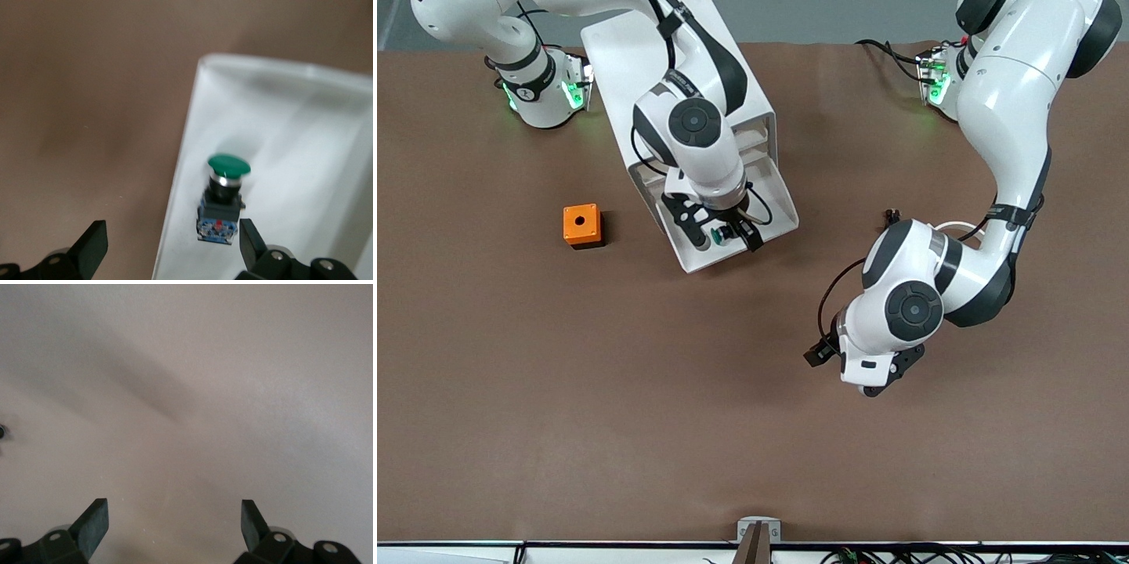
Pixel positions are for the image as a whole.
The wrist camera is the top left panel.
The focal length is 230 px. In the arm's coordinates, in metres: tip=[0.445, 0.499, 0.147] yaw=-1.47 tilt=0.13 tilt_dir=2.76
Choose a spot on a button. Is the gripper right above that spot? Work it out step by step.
Button: at (223, 195)
Going straight down, the gripper lands at: (185, 162)
Gap right in the image ≈ 0.047 m
Gap up in the image ≈ -0.023 m
Image right, in the arm's axes = (cos(yaw), sin(yaw)) = (cos(-1.47), sin(-1.47)) = (0.101, -0.995)
Image up, in the arm's axes = (-sin(yaw), cos(yaw)) = (0.995, 0.101)
Move = gap right × image right + gap up × image up = 0.047 × (0.101, -0.995) + (-0.023) × (0.995, 0.101) = (-0.018, -0.049) m
New position = tip + move = (0.445, 0.499) + (-0.018, -0.049) = (0.427, 0.450) m
Length of the move = √((-0.018)² + (-0.049)²) = 0.052 m
Lined up (within 0.02 m)? 0.052 ≥ 0.02, so no
